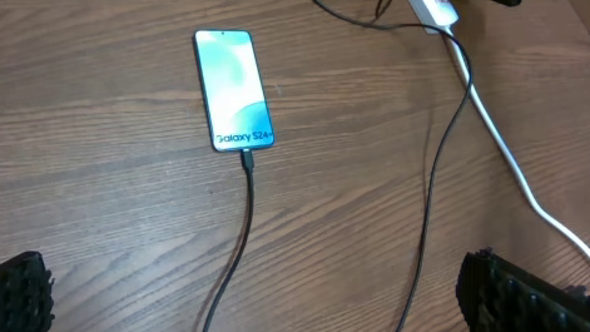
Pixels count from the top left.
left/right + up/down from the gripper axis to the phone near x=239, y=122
left 0.9 centimetres; down 12.8 centimetres
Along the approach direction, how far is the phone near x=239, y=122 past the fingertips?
36.2 centimetres
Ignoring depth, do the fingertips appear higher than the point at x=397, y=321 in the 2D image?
yes
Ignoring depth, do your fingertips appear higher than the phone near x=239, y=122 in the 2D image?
no
